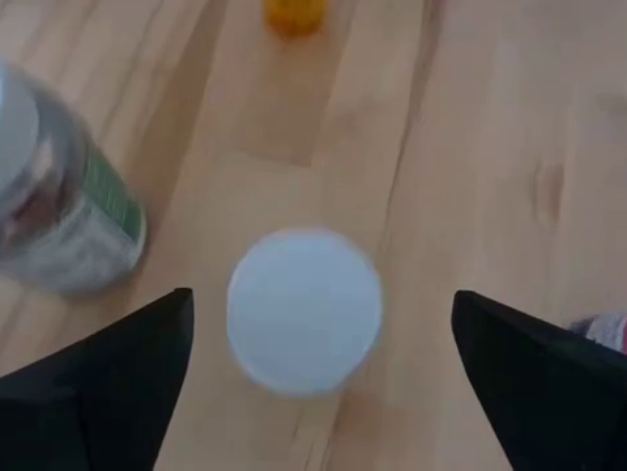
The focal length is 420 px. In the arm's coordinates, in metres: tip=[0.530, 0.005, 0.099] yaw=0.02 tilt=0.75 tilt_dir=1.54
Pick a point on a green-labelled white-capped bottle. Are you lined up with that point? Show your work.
Green-labelled white-capped bottle: at (1, 170)
Going straight down, the gripper lands at: (328, 316)
Error right in the picture ≈ -0.088 m
Error up in the picture ≈ 0.036 m
Picture right, in the arm's axes = (cos(yaw), sin(yaw)) = (cos(0.02), sin(0.02)) = (1.000, 0.020)
Picture up, in the arm's axes = (-sin(yaw), cos(yaw)) = (-0.020, 1.000)
Move = error right · picture right + error up · picture up = -0.088 · (1.000, 0.020) + 0.036 · (-0.020, 1.000) = (-0.089, 0.034) m
Goal = tip + move = (0.530, 0.005) + (-0.089, 0.034) = (0.441, 0.039) m
Distance to move = √((-0.089)² + 0.034²) = 0.095 m
Lined up (within 0.02 m)? 0.095 ≥ 0.02, so no
